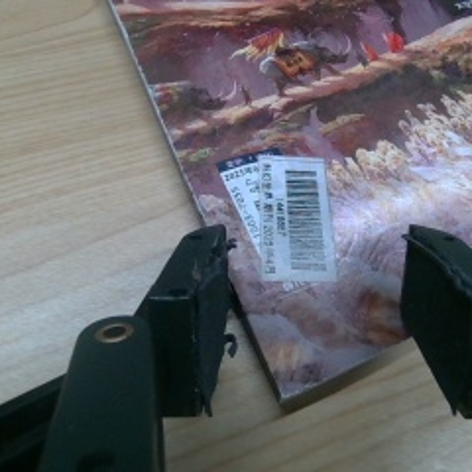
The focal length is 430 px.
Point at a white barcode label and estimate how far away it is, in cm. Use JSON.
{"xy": [297, 217], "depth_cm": 10.6}
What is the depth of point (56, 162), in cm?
12.3
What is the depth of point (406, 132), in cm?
13.1
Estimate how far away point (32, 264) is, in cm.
10.8
